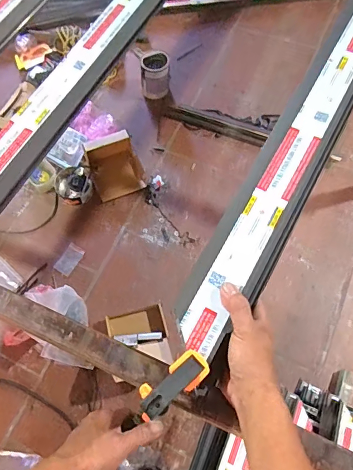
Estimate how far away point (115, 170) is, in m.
1.493
